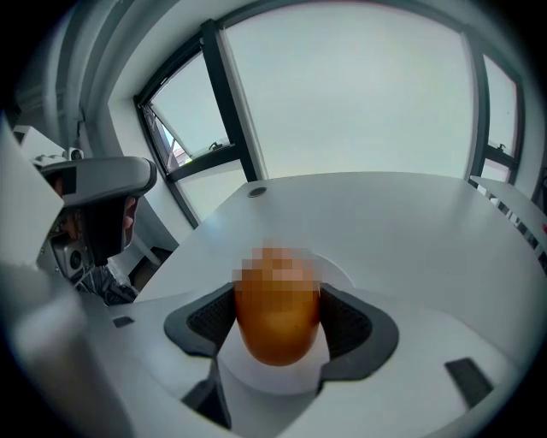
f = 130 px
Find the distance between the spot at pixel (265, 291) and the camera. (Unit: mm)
Roughly 65 mm
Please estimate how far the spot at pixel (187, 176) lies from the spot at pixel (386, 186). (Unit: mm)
Roughly 1295 mm
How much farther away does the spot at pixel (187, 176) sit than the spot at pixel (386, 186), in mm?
Roughly 695 mm
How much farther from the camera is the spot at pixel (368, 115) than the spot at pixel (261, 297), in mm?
Roughly 420 mm
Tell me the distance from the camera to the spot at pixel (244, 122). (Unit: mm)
Roughly 625 mm
